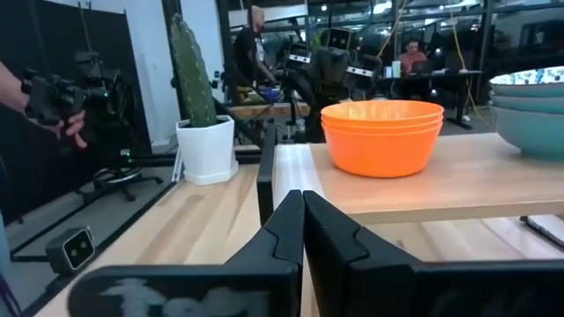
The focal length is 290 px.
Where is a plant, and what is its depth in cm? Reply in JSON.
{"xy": [195, 86], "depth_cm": 63.0}
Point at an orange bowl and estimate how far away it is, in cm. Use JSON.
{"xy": [349, 128], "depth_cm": 26.1}
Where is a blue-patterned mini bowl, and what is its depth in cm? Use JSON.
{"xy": [531, 130], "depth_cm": 26.6}
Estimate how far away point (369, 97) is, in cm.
54.2
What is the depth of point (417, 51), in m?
3.564
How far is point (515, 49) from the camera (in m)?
3.460
